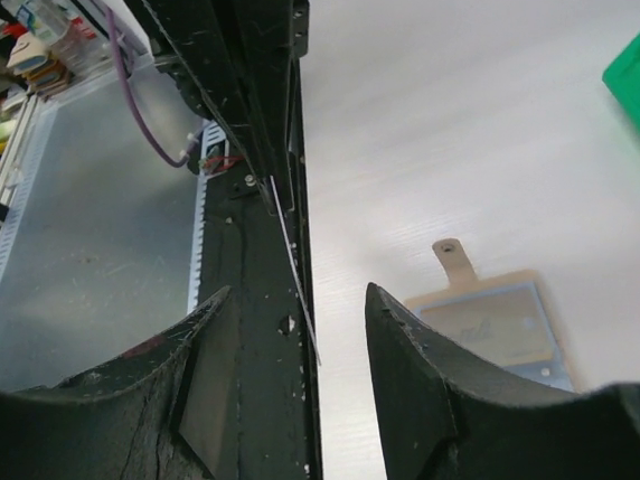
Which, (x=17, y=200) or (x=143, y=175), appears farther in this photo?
(x=17, y=200)

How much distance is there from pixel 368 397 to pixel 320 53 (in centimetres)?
43.8

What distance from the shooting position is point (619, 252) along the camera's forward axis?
1.068ft

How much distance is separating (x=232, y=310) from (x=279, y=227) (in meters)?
0.331

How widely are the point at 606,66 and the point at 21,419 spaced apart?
0.445m

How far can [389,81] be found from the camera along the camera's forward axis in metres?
0.501

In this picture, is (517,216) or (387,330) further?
(517,216)

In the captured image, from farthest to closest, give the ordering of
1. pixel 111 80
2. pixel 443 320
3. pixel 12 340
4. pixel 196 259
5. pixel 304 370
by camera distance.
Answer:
pixel 111 80 → pixel 12 340 → pixel 196 259 → pixel 304 370 → pixel 443 320

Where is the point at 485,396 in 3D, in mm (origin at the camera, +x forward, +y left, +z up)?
(64, -24, -23)

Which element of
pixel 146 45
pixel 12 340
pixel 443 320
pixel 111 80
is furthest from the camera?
pixel 111 80

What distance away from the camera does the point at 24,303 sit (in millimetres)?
575

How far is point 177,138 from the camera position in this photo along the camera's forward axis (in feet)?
2.010

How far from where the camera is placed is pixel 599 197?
1.147ft

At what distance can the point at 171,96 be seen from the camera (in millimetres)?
667

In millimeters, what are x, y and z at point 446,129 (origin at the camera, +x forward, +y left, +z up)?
(438, -127, 111)

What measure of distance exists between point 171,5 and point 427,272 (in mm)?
294

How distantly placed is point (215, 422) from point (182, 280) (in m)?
0.392

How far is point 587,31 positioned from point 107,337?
0.592 meters

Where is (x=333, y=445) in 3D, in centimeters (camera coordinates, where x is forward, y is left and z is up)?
(34.4, -1.1, -16.2)

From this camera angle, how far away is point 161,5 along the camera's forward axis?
142 millimetres

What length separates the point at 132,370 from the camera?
3.11 inches

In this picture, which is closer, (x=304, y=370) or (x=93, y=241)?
(x=304, y=370)

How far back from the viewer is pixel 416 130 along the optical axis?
45.3 centimetres
